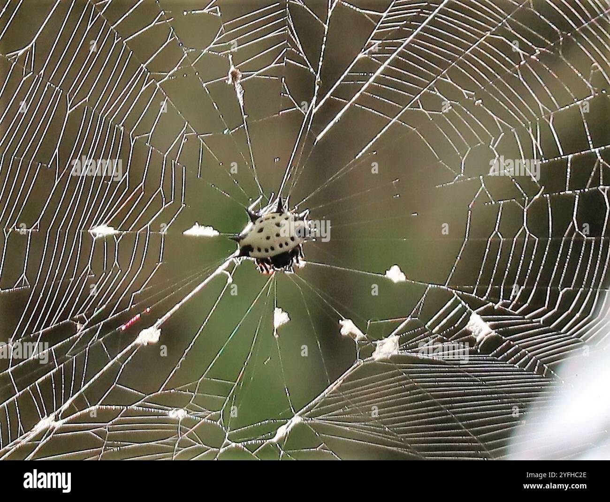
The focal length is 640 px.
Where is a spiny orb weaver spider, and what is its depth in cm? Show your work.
Pixel: (274, 239)
Edge pixels: (238, 256), (306, 221)
Size in the image = √((306 - 238)² + (256 - 221)²) = 76 px
Real size ≈ 1.0 cm
Depth = focal length × real size / size in the image = 640 × 1.0 / 76 = 8.4 cm
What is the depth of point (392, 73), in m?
0.090
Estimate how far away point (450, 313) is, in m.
0.089
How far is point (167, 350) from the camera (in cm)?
8.8
